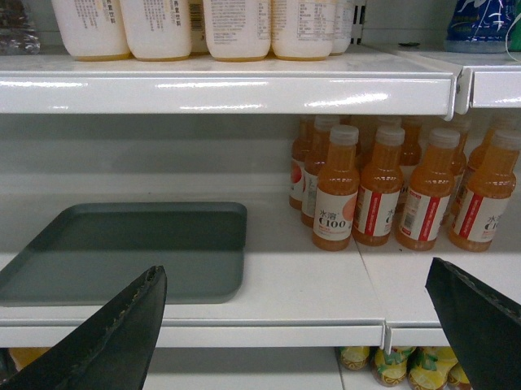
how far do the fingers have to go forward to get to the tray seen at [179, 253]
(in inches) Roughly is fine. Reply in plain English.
Along the tool axis, the tray seen at [179, 253] sits beyond the tool tip by 13 inches.
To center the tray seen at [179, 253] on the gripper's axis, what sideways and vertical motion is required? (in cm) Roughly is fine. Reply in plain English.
The alignment correction needed for the tray seen at [179, 253] in gripper coordinates is 15 centimeters left and 26 centimeters down.
